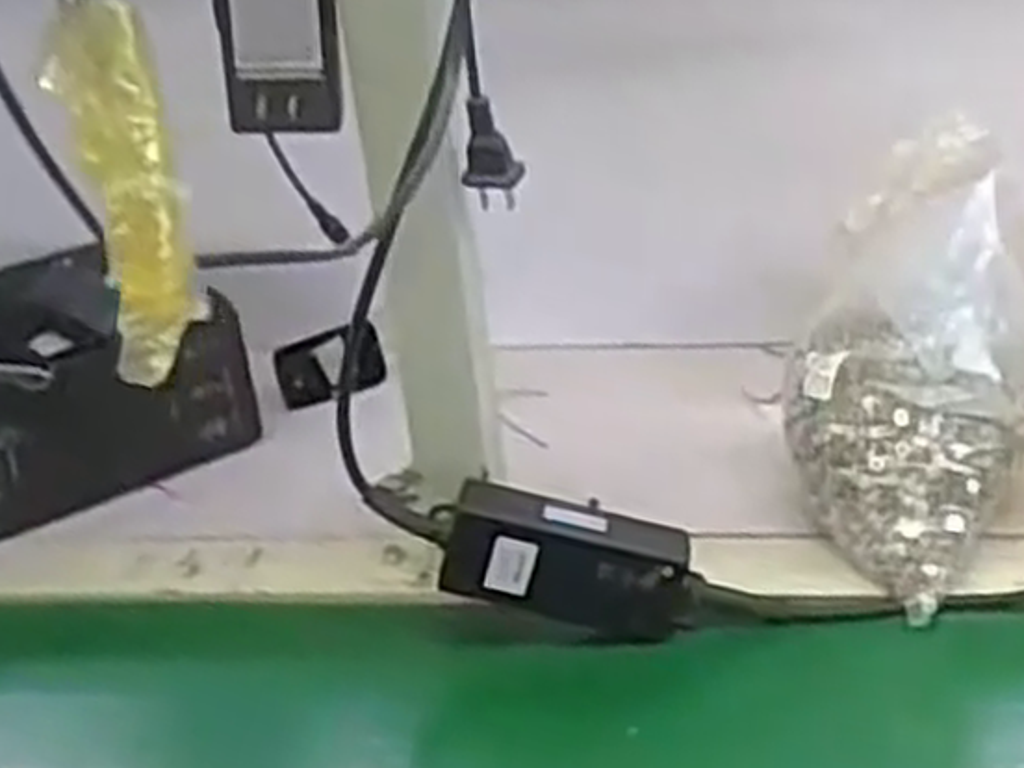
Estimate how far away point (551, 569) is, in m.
0.684
